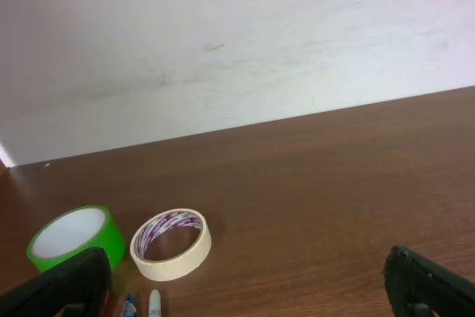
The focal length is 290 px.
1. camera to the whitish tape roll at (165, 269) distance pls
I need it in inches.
About 12 in.
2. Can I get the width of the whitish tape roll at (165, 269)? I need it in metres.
About 0.08 m.
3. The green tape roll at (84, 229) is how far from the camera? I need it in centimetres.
About 36 cm.
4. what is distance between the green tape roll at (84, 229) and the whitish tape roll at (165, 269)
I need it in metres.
About 0.14 m.
